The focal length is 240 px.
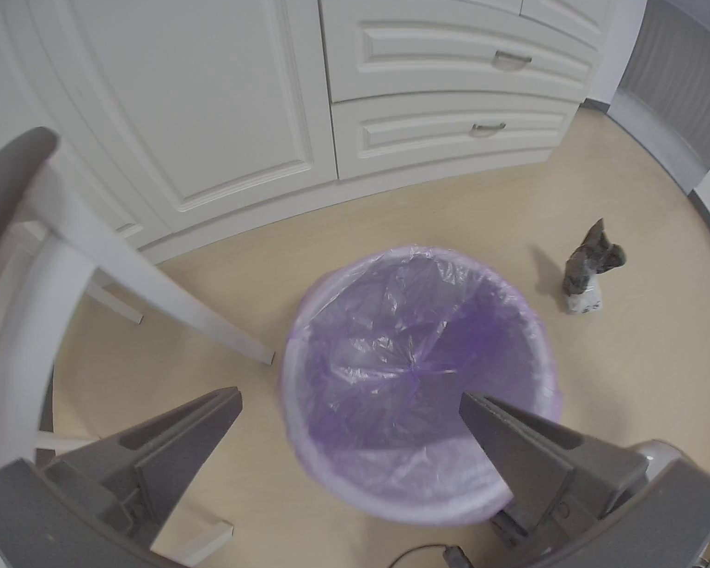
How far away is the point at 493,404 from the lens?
0.074m

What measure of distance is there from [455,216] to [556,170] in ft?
1.829

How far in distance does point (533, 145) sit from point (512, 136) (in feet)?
0.421

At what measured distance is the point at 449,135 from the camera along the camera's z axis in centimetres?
49.2

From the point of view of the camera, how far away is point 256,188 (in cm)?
45.6

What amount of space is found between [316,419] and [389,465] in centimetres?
6.8

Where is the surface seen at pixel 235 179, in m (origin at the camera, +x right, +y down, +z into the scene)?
(-0.238, -0.208, 0.422)

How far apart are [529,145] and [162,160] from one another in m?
0.949

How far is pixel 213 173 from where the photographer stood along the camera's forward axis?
15.33 inches

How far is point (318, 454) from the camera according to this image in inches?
6.02

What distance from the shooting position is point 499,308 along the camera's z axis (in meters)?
0.211

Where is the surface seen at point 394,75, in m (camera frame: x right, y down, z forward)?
(0.072, -0.365, 0.332)

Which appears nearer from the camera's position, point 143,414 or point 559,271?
point 143,414

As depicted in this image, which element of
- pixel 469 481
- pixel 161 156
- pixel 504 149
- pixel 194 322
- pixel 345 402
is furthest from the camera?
pixel 504 149

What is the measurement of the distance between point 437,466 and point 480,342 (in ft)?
0.449

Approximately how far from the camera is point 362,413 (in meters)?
0.261

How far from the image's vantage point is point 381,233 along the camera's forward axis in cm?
54.4

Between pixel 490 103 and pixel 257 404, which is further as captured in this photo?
pixel 490 103

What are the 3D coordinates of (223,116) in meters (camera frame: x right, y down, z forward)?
(-0.214, -0.273, 0.307)

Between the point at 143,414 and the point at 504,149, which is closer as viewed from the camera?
the point at 143,414

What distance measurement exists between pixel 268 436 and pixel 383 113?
2.064 ft

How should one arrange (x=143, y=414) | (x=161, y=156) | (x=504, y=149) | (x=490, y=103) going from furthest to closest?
(x=504, y=149), (x=490, y=103), (x=143, y=414), (x=161, y=156)

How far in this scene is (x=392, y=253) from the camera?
0.224 meters
